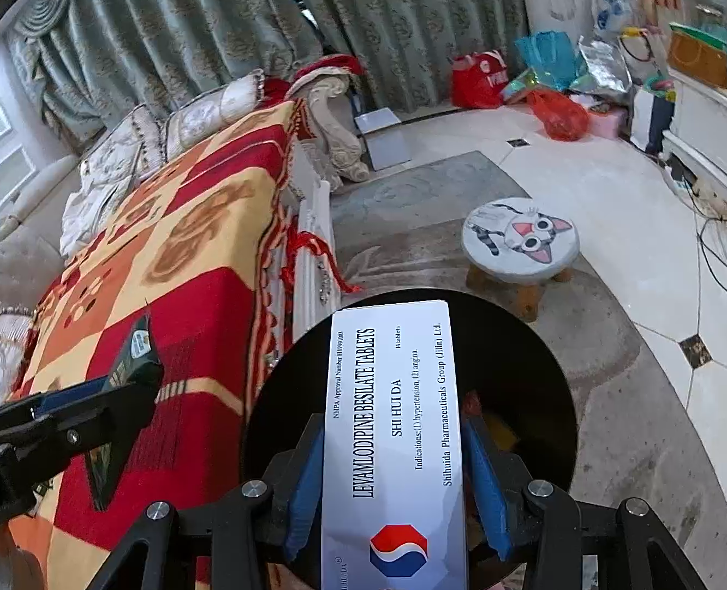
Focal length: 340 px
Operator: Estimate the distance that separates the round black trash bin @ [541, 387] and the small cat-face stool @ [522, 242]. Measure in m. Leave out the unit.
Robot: 0.538
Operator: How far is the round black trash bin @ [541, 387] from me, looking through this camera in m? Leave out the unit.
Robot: 0.183
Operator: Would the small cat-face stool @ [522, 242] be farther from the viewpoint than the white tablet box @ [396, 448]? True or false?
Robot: True.
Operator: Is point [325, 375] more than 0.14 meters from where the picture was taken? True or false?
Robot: True.
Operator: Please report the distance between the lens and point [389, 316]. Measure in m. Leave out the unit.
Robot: 0.125
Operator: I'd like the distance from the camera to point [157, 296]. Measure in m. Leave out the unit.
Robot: 0.339
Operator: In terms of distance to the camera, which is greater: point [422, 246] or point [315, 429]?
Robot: point [422, 246]
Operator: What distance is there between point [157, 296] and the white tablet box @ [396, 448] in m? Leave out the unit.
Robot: 0.351
